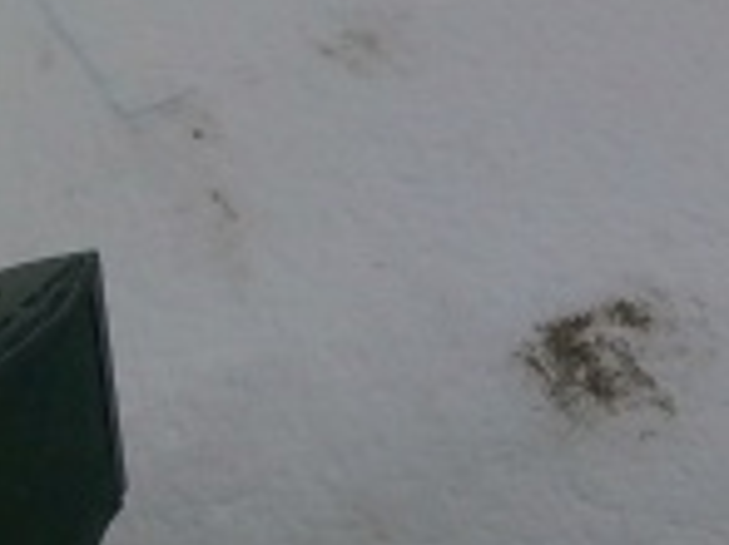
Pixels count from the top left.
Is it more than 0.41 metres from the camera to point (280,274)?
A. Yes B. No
B

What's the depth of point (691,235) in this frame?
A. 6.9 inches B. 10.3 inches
A

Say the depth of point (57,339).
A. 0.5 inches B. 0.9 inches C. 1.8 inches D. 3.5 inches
D

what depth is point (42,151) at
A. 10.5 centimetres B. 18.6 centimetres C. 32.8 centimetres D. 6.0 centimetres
B

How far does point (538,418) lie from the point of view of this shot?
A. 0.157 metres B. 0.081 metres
A

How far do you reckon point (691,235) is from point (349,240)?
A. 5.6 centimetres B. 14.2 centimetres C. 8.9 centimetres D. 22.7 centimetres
A

